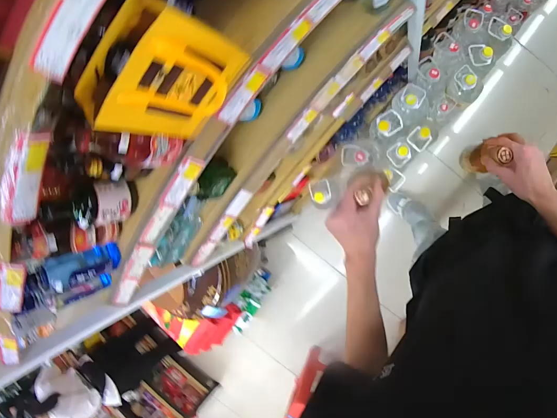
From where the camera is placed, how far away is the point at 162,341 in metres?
2.088

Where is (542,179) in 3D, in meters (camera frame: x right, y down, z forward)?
(0.412, -0.045, 0.384)

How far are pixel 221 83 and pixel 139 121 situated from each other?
116mm

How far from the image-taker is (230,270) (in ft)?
3.666

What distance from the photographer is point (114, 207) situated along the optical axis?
0.462 metres

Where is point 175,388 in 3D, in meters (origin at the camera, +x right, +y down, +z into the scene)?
(-0.745, 1.152, 1.829)

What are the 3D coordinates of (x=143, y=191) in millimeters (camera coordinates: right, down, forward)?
(-227, -27, 505)

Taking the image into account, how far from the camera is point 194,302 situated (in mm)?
1066

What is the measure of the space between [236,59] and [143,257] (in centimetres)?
37.3

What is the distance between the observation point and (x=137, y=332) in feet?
6.853

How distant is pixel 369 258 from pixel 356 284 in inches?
1.94

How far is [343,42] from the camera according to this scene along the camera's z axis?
2.050ft

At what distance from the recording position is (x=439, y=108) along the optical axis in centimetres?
122.2

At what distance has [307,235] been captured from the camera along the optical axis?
166.0cm

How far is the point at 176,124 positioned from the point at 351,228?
313 mm

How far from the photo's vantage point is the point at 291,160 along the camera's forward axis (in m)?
1.021
